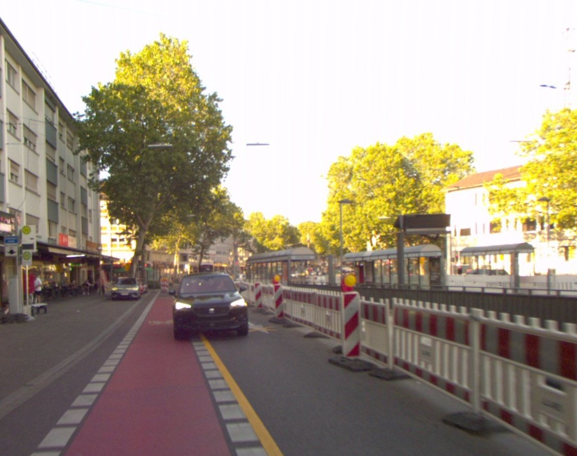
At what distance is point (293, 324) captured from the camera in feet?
42.2

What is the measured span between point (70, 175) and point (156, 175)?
841 centimetres

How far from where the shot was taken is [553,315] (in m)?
10.6

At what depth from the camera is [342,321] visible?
7.55m

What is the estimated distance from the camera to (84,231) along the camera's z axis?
4131 centimetres

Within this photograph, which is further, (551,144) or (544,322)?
(551,144)

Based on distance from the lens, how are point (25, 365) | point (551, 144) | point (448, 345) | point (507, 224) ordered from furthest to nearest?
point (507, 224) → point (551, 144) → point (25, 365) → point (448, 345)

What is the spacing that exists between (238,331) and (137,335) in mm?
3324

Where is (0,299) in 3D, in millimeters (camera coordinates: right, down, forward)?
(-13585, 3267, 19716)

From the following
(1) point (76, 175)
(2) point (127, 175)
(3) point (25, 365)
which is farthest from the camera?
(1) point (76, 175)

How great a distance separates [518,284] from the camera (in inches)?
992

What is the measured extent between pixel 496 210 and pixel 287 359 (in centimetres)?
5193

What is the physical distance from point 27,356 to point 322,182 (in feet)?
243

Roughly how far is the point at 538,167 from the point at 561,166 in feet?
11.9

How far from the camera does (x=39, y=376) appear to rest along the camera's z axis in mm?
7350

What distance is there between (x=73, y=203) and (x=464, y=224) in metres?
50.1

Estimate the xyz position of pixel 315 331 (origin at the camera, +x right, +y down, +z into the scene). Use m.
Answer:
(0.52, 2.40, 10.88)

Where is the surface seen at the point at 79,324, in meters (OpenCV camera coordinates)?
(-7.66, 3.47, 15.68)

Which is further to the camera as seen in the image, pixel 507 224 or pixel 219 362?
pixel 507 224

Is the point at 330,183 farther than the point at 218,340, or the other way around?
the point at 330,183

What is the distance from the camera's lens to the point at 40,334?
12922 mm

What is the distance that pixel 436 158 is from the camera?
7878cm

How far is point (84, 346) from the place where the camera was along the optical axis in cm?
1091
